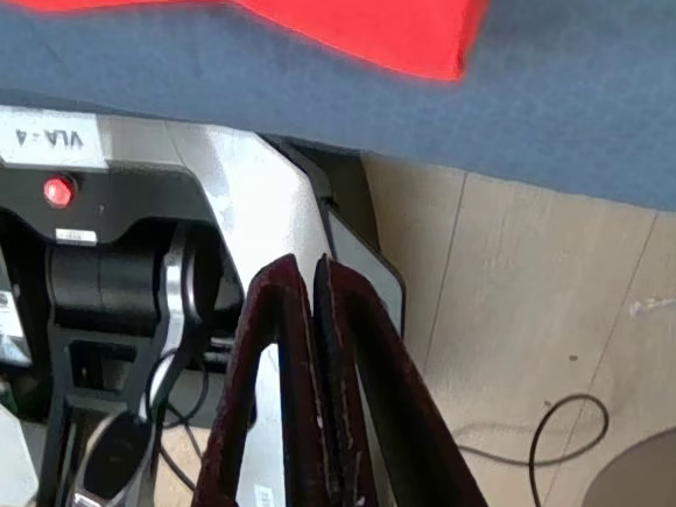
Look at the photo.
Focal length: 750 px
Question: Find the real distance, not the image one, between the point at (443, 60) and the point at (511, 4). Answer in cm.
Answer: 4 centimetres.

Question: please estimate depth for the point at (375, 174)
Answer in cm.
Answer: 86 centimetres.

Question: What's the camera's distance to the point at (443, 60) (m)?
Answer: 0.17 metres.

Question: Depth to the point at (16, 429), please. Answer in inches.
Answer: 32 inches.

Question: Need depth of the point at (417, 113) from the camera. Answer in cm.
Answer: 23 centimetres.

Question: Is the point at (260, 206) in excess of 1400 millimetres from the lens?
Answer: No.

